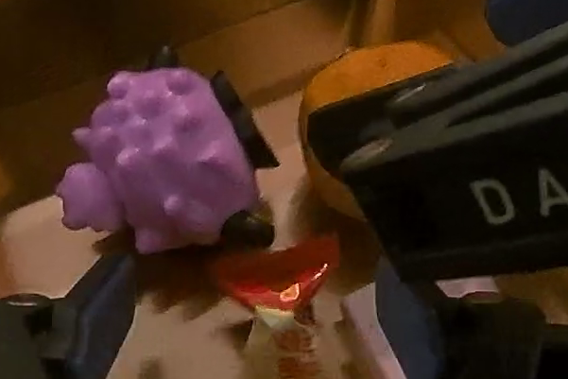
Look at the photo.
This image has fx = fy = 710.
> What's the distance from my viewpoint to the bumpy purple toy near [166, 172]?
17.6 cm
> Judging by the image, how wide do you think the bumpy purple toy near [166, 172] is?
4.8 cm
